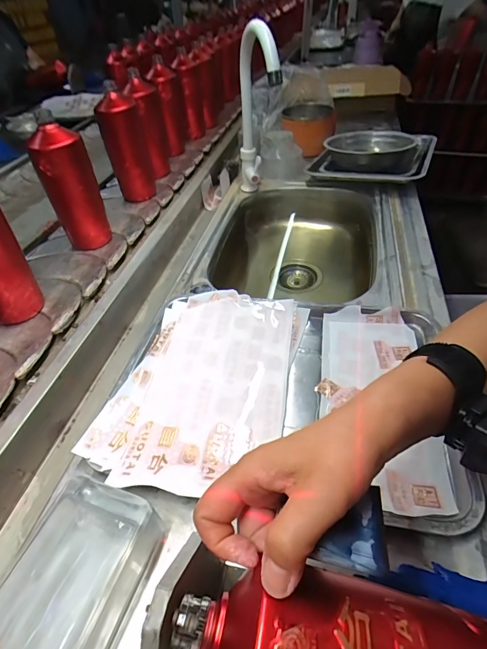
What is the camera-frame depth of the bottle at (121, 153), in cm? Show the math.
Edges: (109, 91), (145, 201)
Real span across the view ≈ 24.1 cm
Span in the image = sqrt((145 - 109)^2 + (201 - 91)^2) = 116 px
Focal length ≈ 370 px
Depth = focal length * real span / span in the image = 370 * 24.1 / 116 = 76.9 cm
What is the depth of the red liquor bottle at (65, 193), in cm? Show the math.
Edges: (45, 123), (96, 249)
Real span across the view ≈ 22.9 cm
Span in the image = sqrt((96 - 45)^2 + (249 - 123)^2) = 136 px
Depth = focal length * real span / span in the image = 370 * 22.9 / 136 = 62.3 cm
